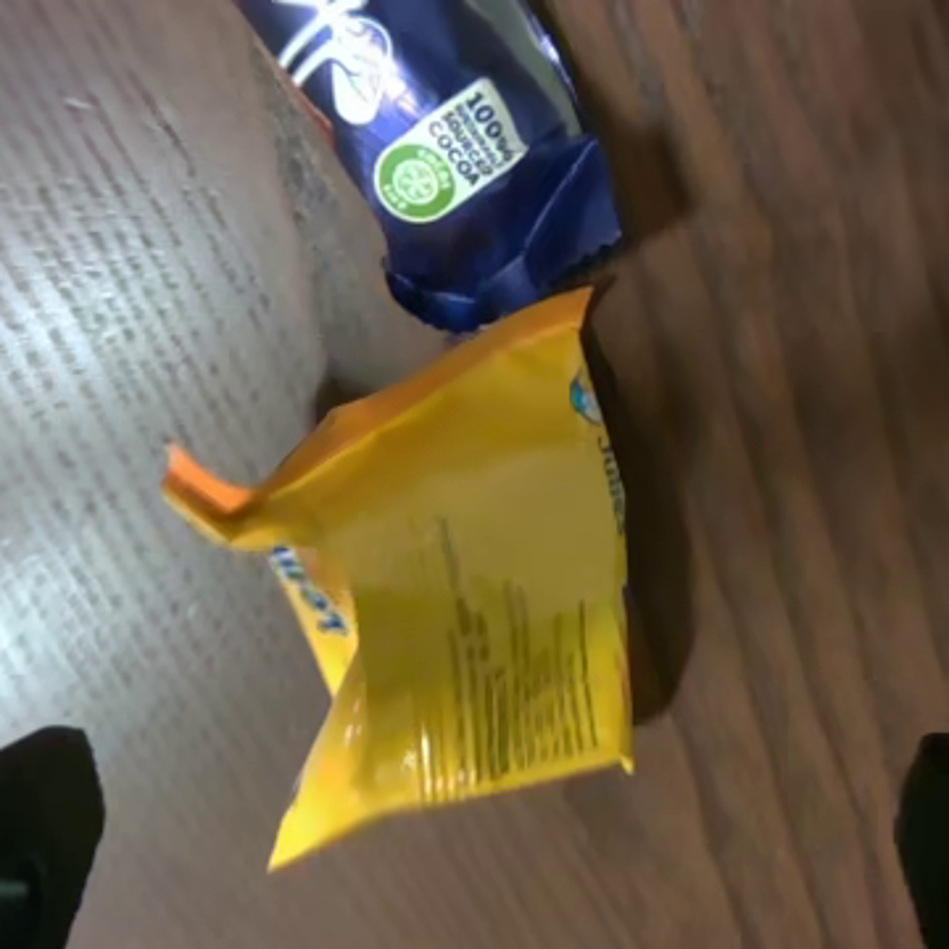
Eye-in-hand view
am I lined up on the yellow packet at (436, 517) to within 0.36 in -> No.
